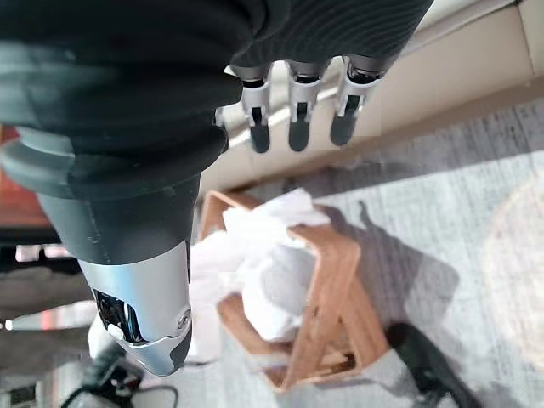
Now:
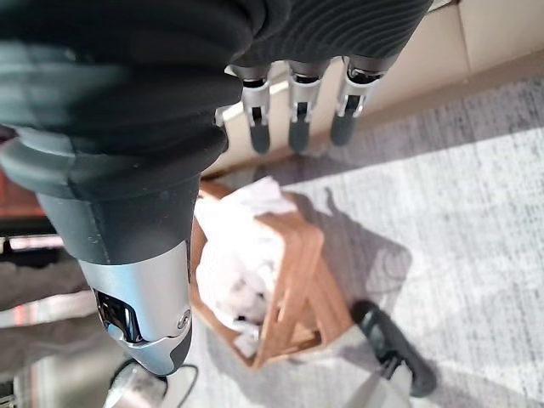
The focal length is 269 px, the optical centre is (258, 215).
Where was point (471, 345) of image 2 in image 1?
[527, 377]
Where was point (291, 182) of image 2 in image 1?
[322, 194]
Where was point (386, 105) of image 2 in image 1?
[435, 111]
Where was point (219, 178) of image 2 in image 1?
[250, 189]
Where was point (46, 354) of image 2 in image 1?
[70, 358]
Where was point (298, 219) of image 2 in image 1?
[332, 232]
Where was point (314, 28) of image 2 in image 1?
on the gripper
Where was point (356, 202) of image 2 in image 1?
[394, 216]
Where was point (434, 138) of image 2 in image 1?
[483, 148]
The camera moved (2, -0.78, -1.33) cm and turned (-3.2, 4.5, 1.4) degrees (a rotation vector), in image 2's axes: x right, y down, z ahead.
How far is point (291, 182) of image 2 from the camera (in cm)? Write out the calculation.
Same point in image 1: (322, 194)
Lens distortion: small
With the camera's turn undone = (322, 194) rotated by (3.2, -4.5, -1.4) degrees = (300, 178)
Disparity in x = 300 − 291 = 9 px, too small to triangulate
Depth by eye ≈ 70.4 cm
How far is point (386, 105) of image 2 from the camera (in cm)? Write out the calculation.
Same point in image 1: (435, 111)
Lens distortion: small
With the camera's turn undone = (435, 111) rotated by (3.2, -4.5, -1.4) degrees = (407, 95)
Disparity in x = 407 − 386 = 21 px
Pixels from centre = 407 − 258 = 149 px
Depth = (focal length × move right − pixels from centre × move ahead) / disparity = (269 × 2 − 149 × (-1.33)) / 21 = (538 − (-198.17)) / 21 = 736.17 / 21 = 35.1 cm
